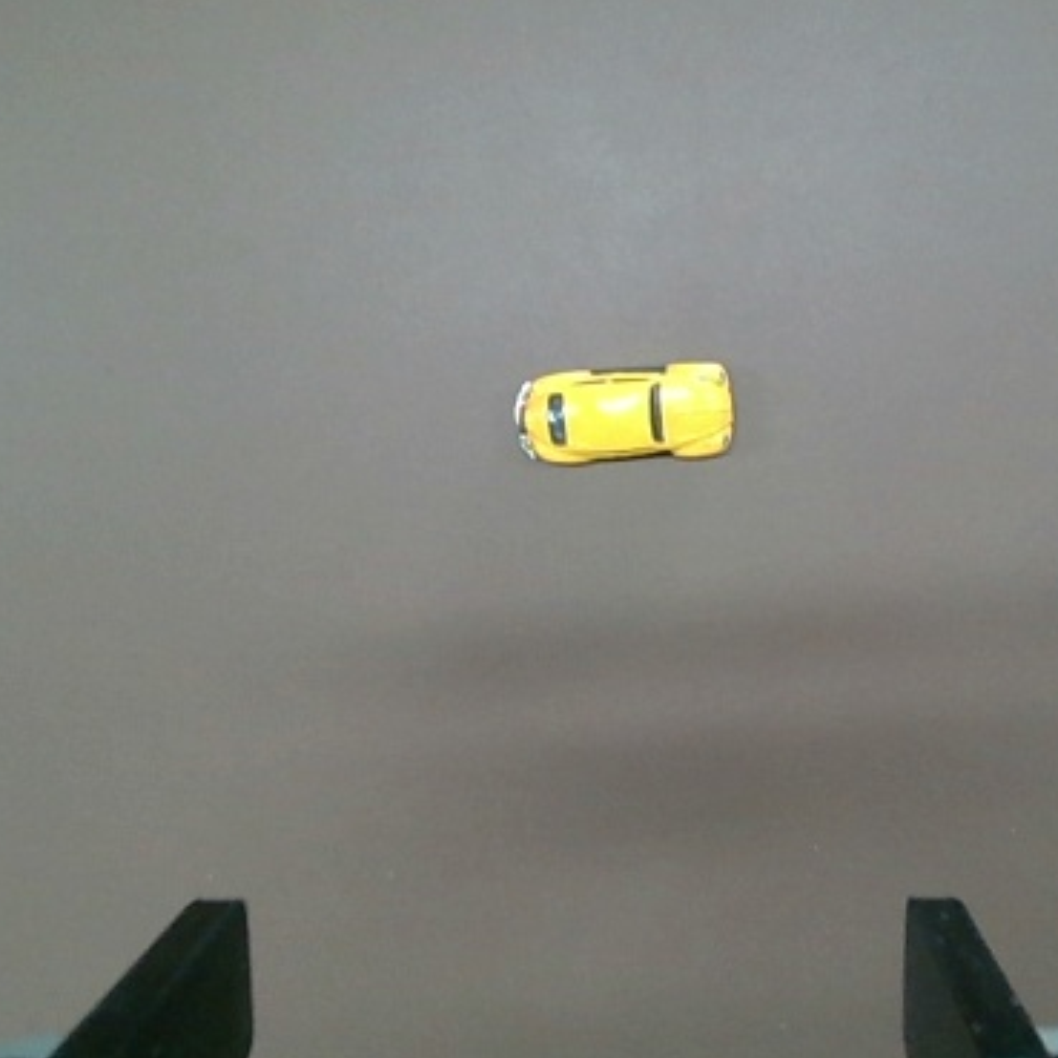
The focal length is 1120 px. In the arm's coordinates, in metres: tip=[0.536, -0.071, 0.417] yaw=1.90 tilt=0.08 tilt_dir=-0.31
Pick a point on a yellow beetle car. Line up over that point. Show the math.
Yellow beetle car: pixel (658, 411)
Where the gripper would land: (672, 490)
Offset right in the image: about -0.005 m
Offset up in the image: about 0.044 m
Image right, in the arm's axes = (cos(yaw), sin(yaw)) = (cos(1.90), sin(1.90)) = (-0.323, 0.946)
Image up, in the arm's axes = (-sin(yaw), cos(yaw)) = (-0.946, -0.323)
Move = offset right * image right + offset up * image up = -0.005 * (-0.323, 0.946) + 0.044 * (-0.946, -0.323) = (-0.040, -0.019) m
New position = tip + move = (0.536, -0.071) + (-0.040, -0.019) = (0.496, -0.090) m
Distance to move = sqrt((-0.040)^2 + (-0.019)^2) = 0.044 m
Lined up before the move (within 0.02 m)? 0.044 >= 0.02, so no
